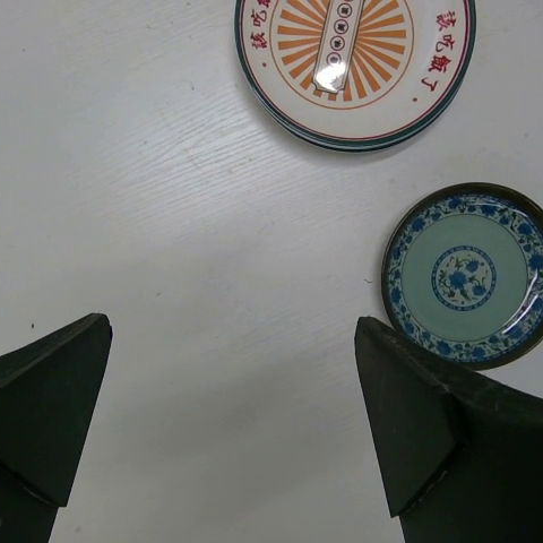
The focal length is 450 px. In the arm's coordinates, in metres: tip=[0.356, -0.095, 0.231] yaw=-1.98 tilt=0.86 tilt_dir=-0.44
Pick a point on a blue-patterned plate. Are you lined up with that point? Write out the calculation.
Blue-patterned plate: pixel (476, 266)
Where the gripper would land if lowered vertically: (234, 290)
Error right in the picture ~ 0.199 m
Error up in the picture ~ 0.019 m
Picture right, in the arm's axes = (cos(yaw), sin(yaw)) = (cos(-1.98), sin(-1.98)) = (-0.398, -0.917)
Picture up, in the arm's axes = (-sin(yaw), cos(yaw)) = (0.917, -0.398)
Move = error right * picture right + error up * picture up = 0.199 * (-0.398, -0.917) + 0.019 * (0.917, -0.398) = (-0.062, -0.190) m
New position = tip + move = (0.356, -0.095) + (-0.062, -0.190) = (0.294, -0.285) m
Distance to move = sqrt((-0.062)**2 + (-0.190)**2) = 0.200 m
Lined up (within 0.02 m)? 0.200 >= 0.02, so no
